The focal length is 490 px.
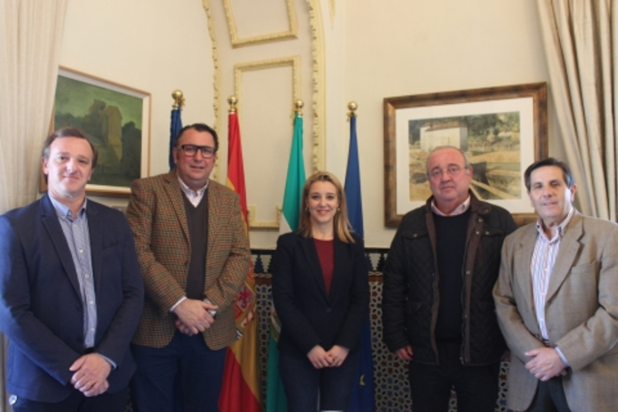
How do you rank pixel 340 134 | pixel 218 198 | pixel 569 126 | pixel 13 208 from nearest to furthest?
pixel 13 208
pixel 218 198
pixel 569 126
pixel 340 134

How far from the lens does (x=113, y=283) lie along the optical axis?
1715mm

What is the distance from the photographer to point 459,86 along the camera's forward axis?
10.1ft

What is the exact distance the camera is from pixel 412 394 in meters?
2.09

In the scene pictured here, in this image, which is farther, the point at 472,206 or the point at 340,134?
the point at 340,134

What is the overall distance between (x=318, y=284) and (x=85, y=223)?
0.94 m

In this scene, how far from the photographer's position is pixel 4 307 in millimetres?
1473

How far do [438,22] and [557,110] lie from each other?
0.94 metres

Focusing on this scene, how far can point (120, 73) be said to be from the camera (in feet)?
8.54

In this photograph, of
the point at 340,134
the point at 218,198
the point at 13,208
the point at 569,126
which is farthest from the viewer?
the point at 340,134

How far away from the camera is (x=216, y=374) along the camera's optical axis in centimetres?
207

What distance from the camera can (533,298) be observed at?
1805mm

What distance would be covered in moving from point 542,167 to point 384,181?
147 centimetres

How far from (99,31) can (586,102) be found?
8.55 ft

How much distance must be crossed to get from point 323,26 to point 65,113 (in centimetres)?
168

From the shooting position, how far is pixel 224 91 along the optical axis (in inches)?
133

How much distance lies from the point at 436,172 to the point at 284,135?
1392mm

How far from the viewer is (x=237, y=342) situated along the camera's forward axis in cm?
262

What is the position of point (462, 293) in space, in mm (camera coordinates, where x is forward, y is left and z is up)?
(1970, -621, -354)

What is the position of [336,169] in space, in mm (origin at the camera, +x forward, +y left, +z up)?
(3318, -186, 249)

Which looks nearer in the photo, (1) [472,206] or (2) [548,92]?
(1) [472,206]

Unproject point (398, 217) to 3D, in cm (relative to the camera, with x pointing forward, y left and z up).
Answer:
(319, -59, -7)

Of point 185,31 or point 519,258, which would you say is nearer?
point 519,258
